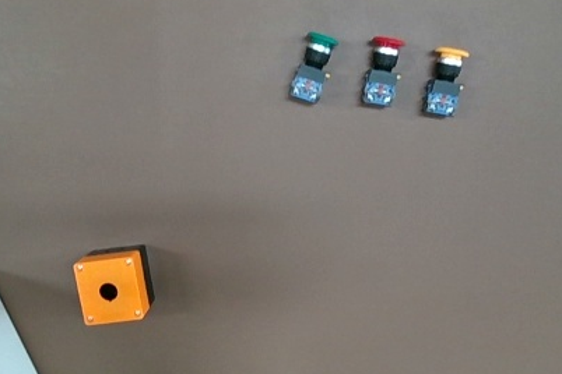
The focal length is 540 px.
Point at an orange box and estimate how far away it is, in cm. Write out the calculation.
Position in the image: (115, 286)
Endpoints: (78, 291), (150, 280)
Apparent size = sqrt((150 - 78)^2 + (291 - 280)^2) = 73 px
Real size: about 8.4 cm
Depth = focal length * real size / apparent size = 540 * 8.4 / 73 = 62.1 cm
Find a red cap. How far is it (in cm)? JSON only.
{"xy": [382, 41], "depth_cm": 62.8}
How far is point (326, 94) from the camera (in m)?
0.663
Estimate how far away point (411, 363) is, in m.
0.726
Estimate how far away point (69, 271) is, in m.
0.702
